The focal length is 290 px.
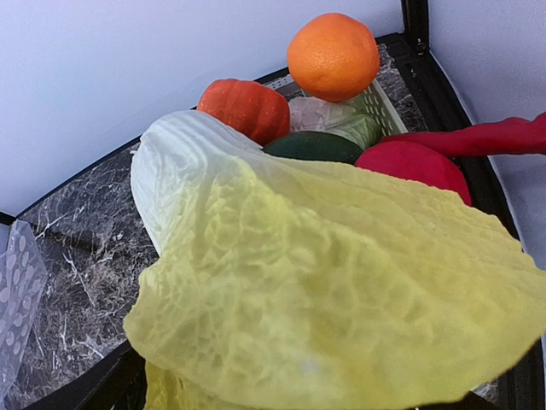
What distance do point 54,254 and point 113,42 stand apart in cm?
44.3

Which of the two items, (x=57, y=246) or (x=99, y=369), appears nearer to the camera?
(x=99, y=369)

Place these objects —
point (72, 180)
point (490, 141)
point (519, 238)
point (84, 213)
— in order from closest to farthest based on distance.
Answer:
point (490, 141) < point (519, 238) < point (84, 213) < point (72, 180)

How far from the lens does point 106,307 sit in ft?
1.27

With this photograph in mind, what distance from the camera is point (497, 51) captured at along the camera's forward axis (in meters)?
0.18

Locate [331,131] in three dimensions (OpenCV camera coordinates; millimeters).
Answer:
(53, -60, 226)

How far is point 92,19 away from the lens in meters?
0.28

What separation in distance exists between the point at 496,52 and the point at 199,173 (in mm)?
283

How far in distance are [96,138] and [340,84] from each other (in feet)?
1.61

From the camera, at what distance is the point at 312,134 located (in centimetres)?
18.5

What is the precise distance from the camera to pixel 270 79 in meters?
0.41

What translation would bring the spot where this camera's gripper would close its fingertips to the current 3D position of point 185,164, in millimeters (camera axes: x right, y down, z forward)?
(-35, -69, 28)

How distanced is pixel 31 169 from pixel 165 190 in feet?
2.19

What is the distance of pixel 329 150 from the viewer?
17.6 cm

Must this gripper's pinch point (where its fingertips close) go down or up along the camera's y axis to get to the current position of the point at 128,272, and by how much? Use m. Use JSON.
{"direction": "down", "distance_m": 0.046}

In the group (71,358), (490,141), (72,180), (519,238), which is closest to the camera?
(490,141)

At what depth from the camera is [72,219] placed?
1.654 feet

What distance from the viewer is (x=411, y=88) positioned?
310 millimetres

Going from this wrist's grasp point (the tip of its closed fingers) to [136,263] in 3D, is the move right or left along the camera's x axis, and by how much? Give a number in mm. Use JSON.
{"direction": "left", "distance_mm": 183}

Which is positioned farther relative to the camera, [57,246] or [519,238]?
[57,246]

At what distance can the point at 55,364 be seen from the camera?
405 millimetres

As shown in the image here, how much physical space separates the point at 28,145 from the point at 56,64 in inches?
9.70

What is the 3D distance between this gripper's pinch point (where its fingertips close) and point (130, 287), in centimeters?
34.9

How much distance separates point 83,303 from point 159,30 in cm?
44.4

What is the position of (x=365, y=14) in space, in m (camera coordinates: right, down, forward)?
(0.139, -0.264, 0.330)

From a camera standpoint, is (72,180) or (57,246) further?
(72,180)

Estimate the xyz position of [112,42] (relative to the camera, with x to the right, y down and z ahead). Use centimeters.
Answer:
(-21.3, -22.7, 32.5)
